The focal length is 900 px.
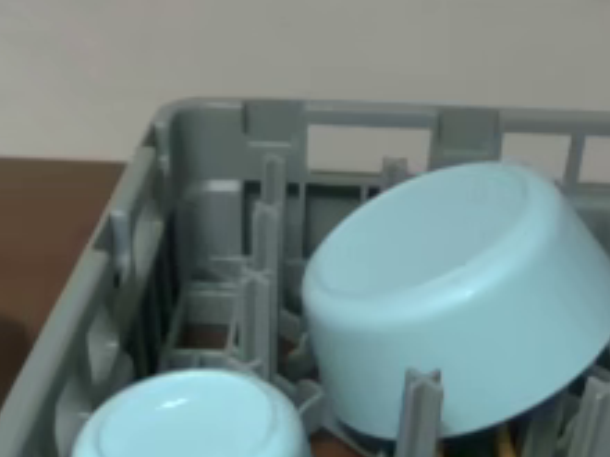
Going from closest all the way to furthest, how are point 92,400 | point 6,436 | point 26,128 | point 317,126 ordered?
point 6,436
point 92,400
point 317,126
point 26,128

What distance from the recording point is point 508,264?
11.09 inches

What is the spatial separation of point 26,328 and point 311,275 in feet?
0.56

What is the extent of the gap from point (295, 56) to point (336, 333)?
32.3cm

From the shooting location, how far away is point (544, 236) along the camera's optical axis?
0.29m

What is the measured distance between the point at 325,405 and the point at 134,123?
1.040 ft

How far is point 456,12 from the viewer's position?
0.58 meters

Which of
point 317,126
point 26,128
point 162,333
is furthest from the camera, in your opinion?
point 26,128

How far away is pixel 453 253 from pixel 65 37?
1.258 feet

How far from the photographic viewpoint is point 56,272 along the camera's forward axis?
0.49 metres

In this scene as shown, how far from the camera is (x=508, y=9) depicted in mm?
574

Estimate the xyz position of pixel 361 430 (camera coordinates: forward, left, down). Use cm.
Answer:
(31.2, -2.0, 7.1)

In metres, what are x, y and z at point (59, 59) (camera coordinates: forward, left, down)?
(0.597, 0.162, -0.110)

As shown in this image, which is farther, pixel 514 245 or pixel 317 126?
pixel 317 126

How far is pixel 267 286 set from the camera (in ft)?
1.34

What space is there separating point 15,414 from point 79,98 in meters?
0.41

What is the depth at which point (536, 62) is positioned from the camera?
1.927 ft

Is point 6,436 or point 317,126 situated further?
point 317,126

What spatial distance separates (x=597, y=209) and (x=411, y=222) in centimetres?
16.1

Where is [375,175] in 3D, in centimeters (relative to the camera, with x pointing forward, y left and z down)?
(45.5, -3.5, -2.6)

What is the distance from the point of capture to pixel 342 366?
0.31 metres

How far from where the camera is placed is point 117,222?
0.33 metres

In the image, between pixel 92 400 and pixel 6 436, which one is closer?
pixel 6 436
